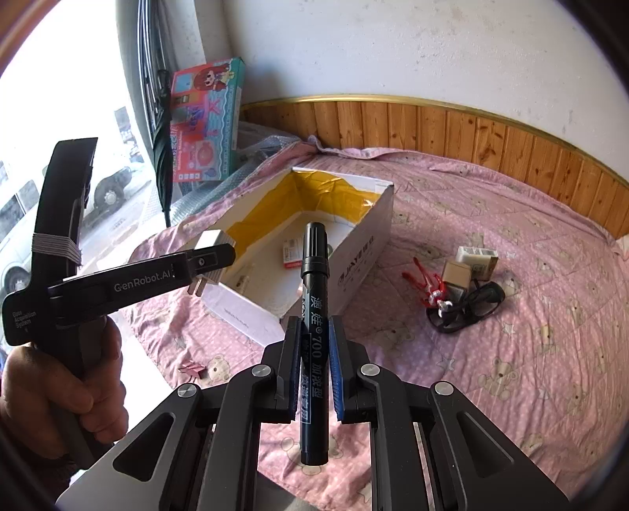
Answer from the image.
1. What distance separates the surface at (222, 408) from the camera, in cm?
6.0 cm.
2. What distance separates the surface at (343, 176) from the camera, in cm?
43.4 cm.
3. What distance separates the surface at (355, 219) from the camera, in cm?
48.6 cm.
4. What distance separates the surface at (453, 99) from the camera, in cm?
48.2 cm.
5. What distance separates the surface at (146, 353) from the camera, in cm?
33.9 cm.
